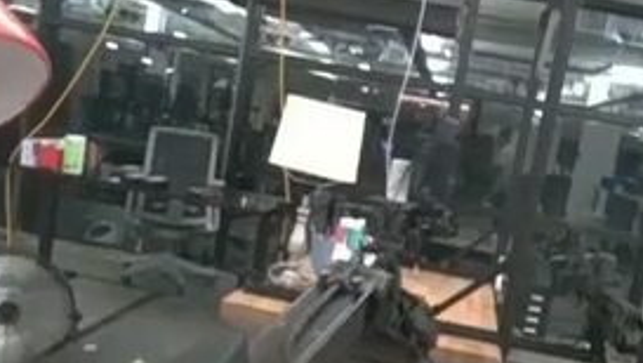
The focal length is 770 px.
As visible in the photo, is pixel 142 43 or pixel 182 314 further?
pixel 142 43

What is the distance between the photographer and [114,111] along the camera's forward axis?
16.597ft

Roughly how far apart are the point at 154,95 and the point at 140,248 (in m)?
1.012

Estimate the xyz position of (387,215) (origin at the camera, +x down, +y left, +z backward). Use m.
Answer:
(0.129, -0.247, -2.800)

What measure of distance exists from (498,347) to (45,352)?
2.229m

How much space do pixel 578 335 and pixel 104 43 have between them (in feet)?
12.704

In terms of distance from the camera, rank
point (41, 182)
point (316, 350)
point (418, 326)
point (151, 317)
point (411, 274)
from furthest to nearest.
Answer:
point (41, 182) > point (151, 317) > point (411, 274) > point (418, 326) > point (316, 350)

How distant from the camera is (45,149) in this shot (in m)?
4.630

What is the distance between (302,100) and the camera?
7.184 ft

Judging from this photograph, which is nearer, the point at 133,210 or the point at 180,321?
the point at 180,321

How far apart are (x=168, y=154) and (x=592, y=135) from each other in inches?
103.60

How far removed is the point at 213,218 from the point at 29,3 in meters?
1.805

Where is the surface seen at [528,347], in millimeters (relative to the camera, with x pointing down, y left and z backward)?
(476, -594, -2118)

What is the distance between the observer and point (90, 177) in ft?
15.351

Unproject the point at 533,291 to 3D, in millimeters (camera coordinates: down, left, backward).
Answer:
(340, -657, -2298)

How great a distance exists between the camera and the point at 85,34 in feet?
16.662

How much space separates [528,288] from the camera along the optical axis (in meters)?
2.274

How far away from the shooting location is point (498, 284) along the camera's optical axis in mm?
2616

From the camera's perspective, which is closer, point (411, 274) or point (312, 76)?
point (411, 274)

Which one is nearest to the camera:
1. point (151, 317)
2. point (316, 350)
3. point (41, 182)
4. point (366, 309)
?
point (316, 350)

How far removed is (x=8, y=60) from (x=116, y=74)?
16.188ft

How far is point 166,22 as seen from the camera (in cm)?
500.5

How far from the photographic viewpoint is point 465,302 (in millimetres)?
2357
